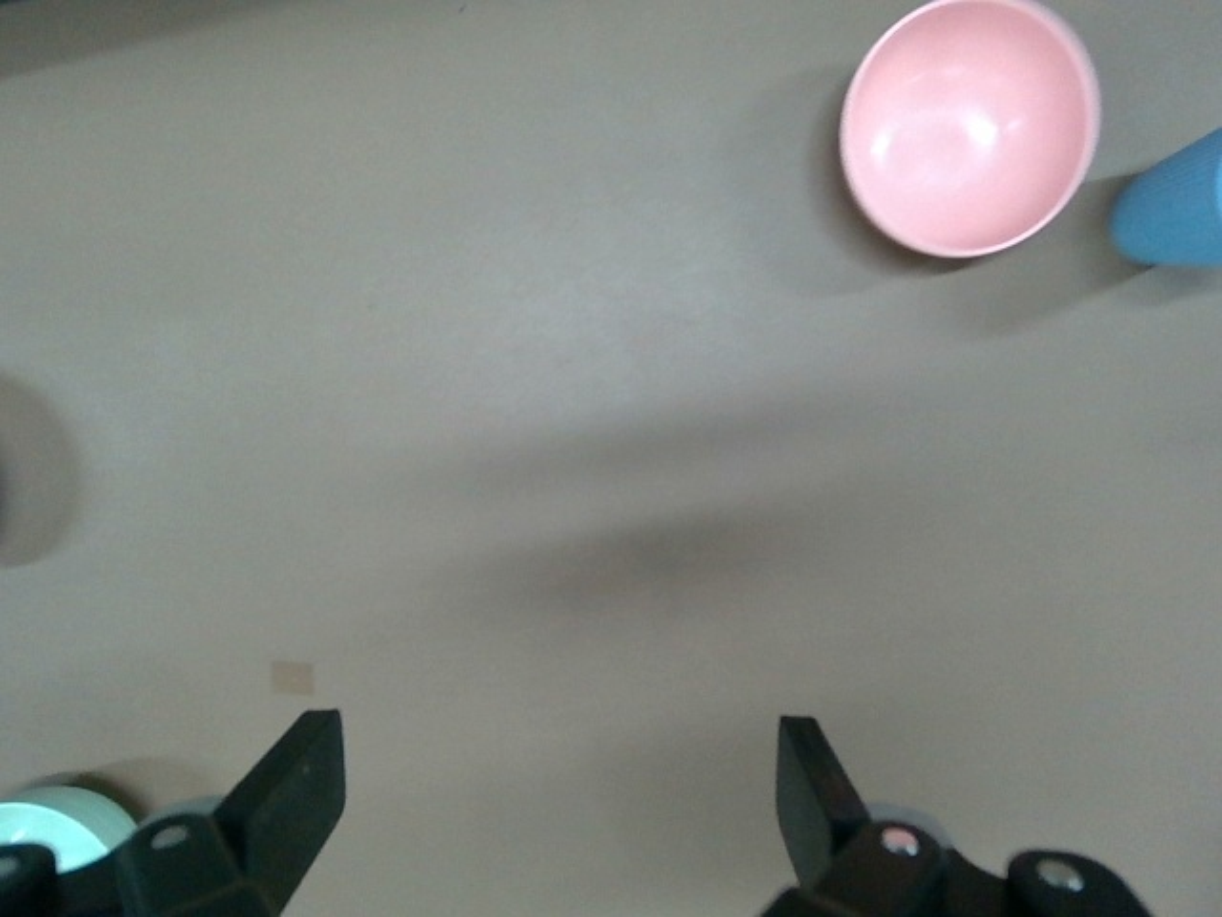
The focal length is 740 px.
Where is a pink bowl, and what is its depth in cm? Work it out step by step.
Location: (969, 123)
Edges: (841, 128), (1098, 128)
Size in the image = 1098 − 841 = 257 px
Physical size ≈ 13.6 cm
Distance from the camera = focal length × physical size / size in the image = 740 × 13.6 / 257 = 39.2 cm
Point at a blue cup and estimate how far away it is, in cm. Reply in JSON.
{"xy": [1169, 211], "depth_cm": 39.2}
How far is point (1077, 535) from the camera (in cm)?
48.0
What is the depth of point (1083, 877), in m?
0.093
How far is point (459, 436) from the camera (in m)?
0.484
